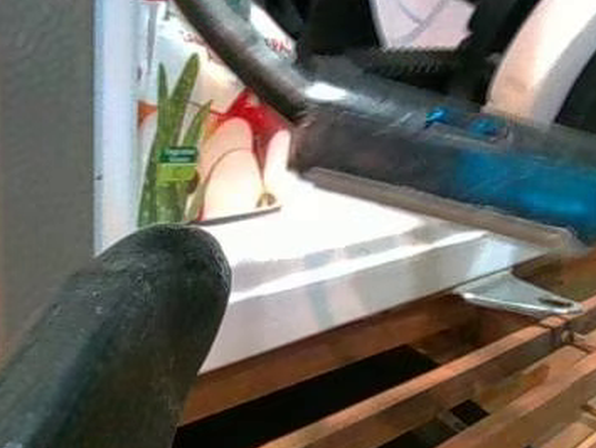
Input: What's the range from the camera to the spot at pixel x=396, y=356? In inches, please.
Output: 11.0
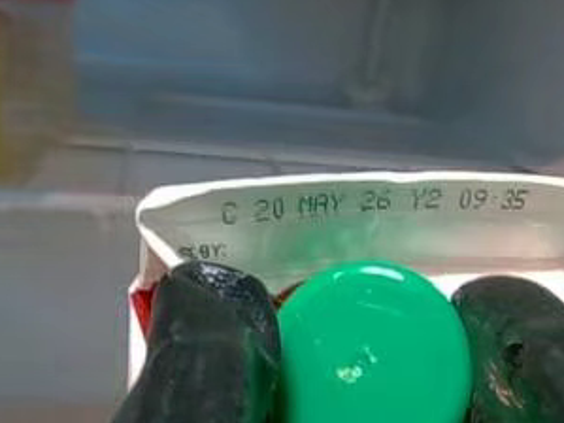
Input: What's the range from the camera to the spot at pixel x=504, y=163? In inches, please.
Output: 13.3
